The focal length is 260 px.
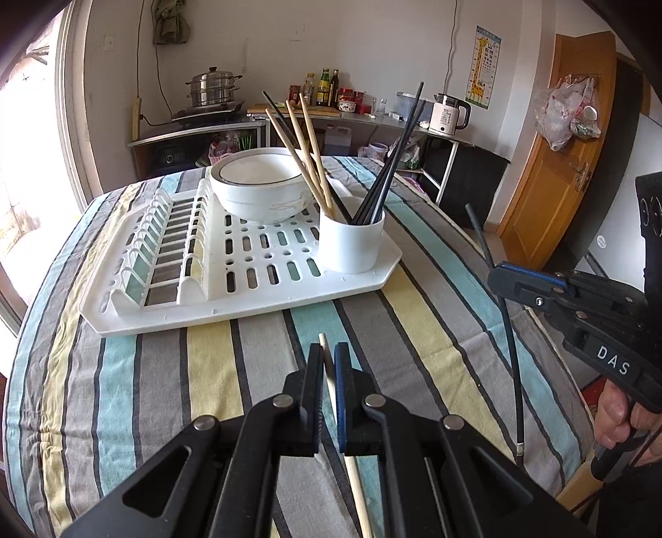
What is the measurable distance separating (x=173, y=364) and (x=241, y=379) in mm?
66

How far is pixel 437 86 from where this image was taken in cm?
119.4

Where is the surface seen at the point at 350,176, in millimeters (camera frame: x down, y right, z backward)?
(-224, 49, -495)

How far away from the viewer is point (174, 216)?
1.113ft

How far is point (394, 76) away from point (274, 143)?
0.90 metres

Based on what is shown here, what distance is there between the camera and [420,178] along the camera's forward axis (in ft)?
5.03

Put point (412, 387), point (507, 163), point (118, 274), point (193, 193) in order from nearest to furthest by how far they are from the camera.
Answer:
1. point (412, 387)
2. point (118, 274)
3. point (193, 193)
4. point (507, 163)

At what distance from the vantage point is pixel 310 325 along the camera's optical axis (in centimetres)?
23.5

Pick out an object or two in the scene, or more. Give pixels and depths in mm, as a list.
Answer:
- white kettle (448, 114): 987 mm
- steamer pot (213, 88): 886 mm

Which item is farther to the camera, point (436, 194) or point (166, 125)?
point (436, 194)

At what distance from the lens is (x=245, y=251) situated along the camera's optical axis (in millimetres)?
291

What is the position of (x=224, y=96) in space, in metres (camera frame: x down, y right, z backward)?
(-0.955, -0.522, -0.953)

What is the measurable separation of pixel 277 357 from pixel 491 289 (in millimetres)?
173

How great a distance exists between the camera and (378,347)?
0.741 feet

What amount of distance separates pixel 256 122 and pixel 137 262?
0.99m

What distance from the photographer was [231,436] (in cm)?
6.3

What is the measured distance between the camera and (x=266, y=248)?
0.985 ft

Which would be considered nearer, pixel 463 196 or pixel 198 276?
pixel 198 276
